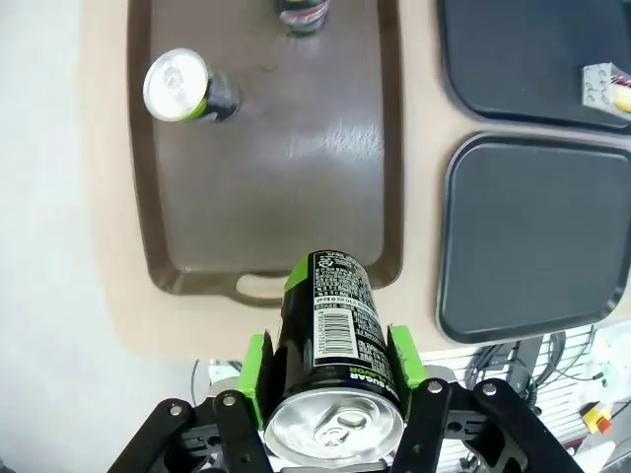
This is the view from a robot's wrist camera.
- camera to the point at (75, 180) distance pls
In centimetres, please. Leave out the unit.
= 36.4
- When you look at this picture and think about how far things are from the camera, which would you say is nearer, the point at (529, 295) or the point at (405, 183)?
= point at (405, 183)
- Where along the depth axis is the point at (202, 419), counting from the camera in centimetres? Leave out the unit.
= 8.9
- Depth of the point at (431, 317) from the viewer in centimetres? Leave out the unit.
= 43.2
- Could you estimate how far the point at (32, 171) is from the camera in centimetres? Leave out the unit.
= 35.7
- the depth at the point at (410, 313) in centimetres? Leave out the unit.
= 42.9
